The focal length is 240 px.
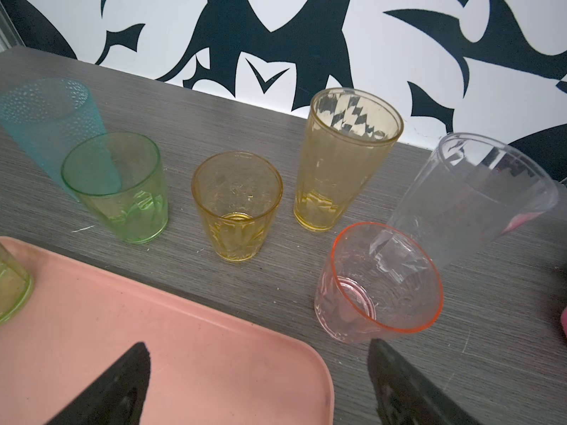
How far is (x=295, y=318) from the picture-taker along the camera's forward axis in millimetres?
245

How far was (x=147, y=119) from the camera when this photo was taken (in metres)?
0.392

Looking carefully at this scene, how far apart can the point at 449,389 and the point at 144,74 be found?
0.696 metres

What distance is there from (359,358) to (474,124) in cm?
45.3

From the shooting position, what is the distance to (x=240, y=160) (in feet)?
0.796

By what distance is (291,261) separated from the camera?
283 millimetres

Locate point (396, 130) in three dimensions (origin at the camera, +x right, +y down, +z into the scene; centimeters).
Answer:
(9.9, -6.8, 22.5)

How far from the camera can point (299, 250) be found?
11.54 inches

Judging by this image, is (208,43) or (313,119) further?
(208,43)

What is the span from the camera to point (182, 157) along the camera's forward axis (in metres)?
0.353

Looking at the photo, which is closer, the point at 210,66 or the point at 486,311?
the point at 486,311

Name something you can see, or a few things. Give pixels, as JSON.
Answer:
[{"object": "pink glass", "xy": [380, 283]}]

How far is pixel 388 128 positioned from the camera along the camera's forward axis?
9.41 inches

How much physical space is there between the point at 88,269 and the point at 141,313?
7.2cm

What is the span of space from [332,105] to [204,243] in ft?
0.659

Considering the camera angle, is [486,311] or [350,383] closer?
[350,383]

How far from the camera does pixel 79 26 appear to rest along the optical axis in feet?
1.500

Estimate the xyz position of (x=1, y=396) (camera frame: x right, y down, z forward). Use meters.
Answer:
(-0.223, 0.137, 0.164)
